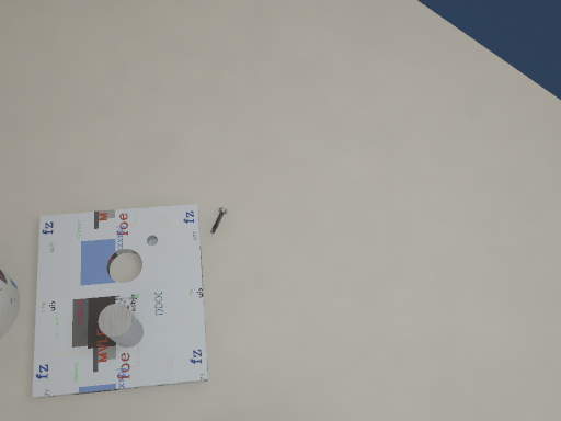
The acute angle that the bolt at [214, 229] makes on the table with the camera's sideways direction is 68°.
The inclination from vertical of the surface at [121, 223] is 90°.
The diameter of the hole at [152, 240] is 12 millimetres.
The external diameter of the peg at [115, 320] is 29 millimetres.
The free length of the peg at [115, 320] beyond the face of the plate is 65 millimetres.
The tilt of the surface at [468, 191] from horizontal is 0°.
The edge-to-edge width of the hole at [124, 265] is 36 millimetres.
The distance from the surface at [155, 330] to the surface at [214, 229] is 122 millimetres.
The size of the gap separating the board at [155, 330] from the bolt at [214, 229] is 11 millimetres.
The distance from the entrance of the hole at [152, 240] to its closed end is 12 millimetres.
